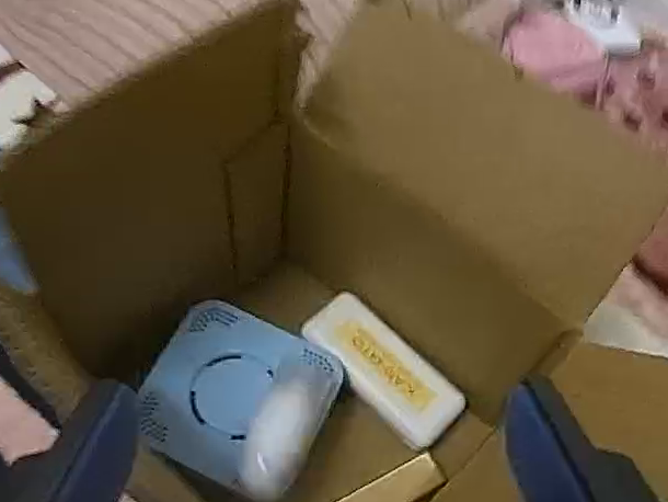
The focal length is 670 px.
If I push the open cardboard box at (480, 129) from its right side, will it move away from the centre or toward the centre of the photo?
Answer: Toward the centre
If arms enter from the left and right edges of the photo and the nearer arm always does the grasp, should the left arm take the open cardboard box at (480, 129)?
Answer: No
